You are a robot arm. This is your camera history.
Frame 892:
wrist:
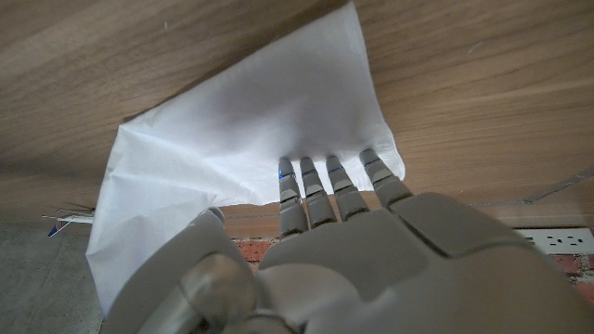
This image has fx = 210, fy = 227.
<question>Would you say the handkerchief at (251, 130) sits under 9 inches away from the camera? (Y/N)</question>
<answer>Y</answer>
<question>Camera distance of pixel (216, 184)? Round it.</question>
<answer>8 inches from the camera.</answer>
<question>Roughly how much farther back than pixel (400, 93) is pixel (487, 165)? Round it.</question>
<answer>2 inches behind.</answer>
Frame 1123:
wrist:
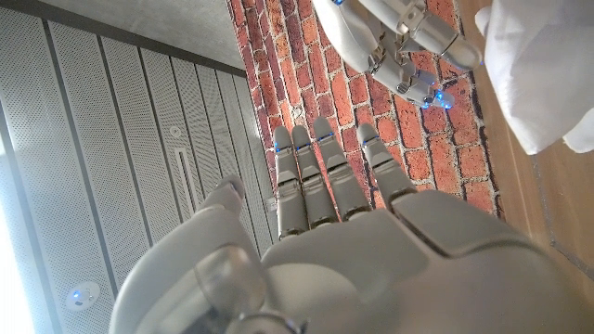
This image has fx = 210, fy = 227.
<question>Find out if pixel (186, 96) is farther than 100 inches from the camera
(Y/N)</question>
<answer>N</answer>
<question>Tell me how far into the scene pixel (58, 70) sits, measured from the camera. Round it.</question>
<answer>Looks like 40 inches.</answer>
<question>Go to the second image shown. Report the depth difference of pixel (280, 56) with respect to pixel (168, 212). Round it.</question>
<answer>That's about -16 inches.</answer>
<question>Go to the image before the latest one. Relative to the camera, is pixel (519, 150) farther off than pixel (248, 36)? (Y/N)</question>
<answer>Y</answer>
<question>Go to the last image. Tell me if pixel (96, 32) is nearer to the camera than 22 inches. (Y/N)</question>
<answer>N</answer>
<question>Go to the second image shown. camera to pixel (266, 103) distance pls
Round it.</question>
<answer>That's 39 inches.</answer>
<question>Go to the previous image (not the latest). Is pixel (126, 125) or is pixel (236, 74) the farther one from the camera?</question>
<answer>It would be pixel (126, 125).</answer>
